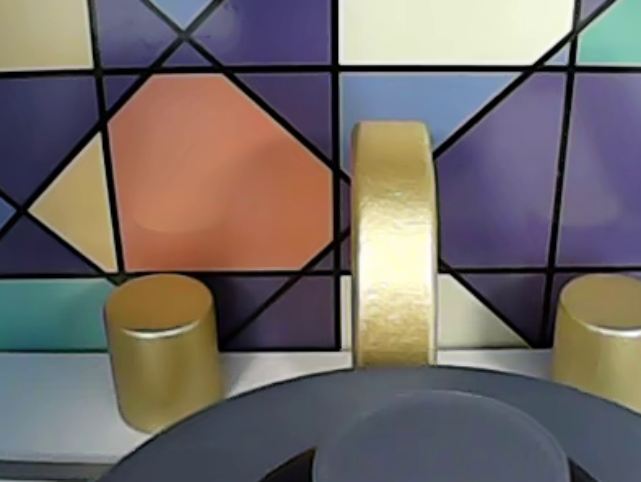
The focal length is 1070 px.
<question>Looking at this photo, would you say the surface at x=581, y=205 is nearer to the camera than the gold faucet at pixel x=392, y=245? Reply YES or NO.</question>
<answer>NO</answer>
